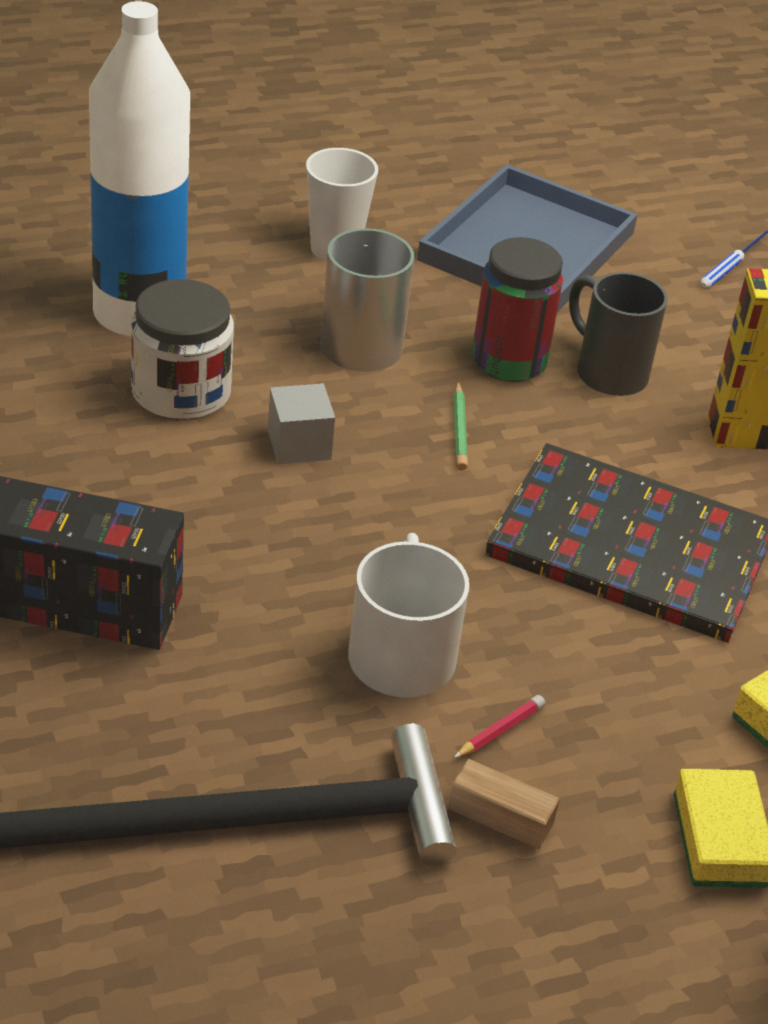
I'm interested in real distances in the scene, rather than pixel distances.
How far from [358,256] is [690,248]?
0.404m

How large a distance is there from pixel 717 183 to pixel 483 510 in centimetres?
63.9

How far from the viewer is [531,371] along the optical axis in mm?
1715

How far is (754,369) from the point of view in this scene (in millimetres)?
1619

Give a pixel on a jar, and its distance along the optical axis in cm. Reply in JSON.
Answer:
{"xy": [517, 309], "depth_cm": 166.3}

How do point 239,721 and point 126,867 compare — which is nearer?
point 126,867

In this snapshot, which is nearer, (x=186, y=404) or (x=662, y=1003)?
(x=662, y=1003)

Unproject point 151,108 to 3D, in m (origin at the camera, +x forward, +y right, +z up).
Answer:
(1.571, -0.200, 0.346)

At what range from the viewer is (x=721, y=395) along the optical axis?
65.50 inches

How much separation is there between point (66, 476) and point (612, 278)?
1.770ft

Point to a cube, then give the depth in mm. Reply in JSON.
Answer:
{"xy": [301, 423], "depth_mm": 1580}

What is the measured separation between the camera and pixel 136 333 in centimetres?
159.8

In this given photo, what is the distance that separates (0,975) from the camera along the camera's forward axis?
1199 mm

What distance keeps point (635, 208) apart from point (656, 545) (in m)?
0.558

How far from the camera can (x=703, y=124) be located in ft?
6.967

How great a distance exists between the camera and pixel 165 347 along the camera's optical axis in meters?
1.584

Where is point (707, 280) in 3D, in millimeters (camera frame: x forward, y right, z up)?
(1861, 329, 235)

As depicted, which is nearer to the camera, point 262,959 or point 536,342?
point 262,959

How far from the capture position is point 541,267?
1657 mm
